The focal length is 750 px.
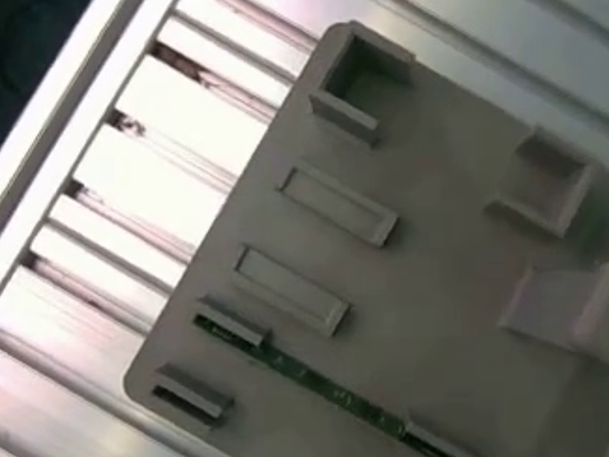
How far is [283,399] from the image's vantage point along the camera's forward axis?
1.152ft

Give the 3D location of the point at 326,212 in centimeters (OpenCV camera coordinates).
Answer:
(1.1, -0.7, 34.6)

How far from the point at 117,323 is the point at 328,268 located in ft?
0.348

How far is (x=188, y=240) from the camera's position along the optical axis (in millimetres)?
366

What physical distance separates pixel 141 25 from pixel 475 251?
0.196 meters

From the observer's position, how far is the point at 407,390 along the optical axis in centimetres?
34.7

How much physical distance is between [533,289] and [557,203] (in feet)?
0.132

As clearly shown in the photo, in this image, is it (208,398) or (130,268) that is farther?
(130,268)

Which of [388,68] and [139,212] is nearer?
[388,68]

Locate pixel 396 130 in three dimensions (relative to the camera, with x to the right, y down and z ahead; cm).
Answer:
(4.4, -4.7, 35.4)

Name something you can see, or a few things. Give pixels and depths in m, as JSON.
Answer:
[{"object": "grey tray", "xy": [431, 244], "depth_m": 0.349}]

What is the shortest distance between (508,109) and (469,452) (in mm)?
166

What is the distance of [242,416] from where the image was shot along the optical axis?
1.157 ft

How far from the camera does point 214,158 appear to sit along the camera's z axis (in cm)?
36.7

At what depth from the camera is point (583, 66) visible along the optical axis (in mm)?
356

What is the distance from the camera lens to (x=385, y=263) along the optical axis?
35.0 centimetres

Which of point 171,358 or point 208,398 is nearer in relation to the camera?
point 208,398

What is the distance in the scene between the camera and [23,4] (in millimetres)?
1197
